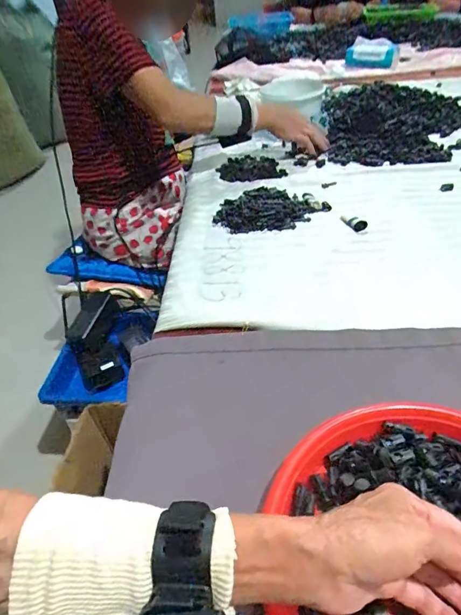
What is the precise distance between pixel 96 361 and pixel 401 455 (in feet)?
2.214

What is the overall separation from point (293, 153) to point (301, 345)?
1.920 ft

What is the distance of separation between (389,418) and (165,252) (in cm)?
68.6

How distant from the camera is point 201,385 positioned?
1.572 feet

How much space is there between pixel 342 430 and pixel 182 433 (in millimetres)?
194

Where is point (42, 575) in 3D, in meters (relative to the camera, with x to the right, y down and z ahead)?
(-0.112, 0.160, 0.248)

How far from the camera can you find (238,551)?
25.0 centimetres

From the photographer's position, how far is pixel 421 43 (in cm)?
161.5

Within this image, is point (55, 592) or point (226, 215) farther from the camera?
point (226, 215)

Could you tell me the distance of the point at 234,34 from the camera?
1.548 meters

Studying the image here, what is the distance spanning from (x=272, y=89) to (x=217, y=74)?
416mm

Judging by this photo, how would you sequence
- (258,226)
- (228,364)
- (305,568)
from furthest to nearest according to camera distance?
(258,226), (228,364), (305,568)

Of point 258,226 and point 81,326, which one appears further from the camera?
point 81,326

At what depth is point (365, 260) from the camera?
60.7 centimetres

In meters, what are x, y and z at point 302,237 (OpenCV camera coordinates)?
(0.113, -0.110, 0.653)

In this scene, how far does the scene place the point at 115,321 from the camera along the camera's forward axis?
927 millimetres

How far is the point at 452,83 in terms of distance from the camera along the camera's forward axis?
117.9cm

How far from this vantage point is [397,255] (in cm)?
60.9

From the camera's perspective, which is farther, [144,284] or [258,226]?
[144,284]

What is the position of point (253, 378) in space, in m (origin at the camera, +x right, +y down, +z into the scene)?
(0.027, 0.083, 0.481)

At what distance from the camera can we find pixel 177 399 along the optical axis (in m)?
0.484

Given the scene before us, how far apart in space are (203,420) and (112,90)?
0.670 metres

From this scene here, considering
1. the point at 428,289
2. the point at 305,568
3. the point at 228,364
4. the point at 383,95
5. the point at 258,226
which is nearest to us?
the point at 305,568
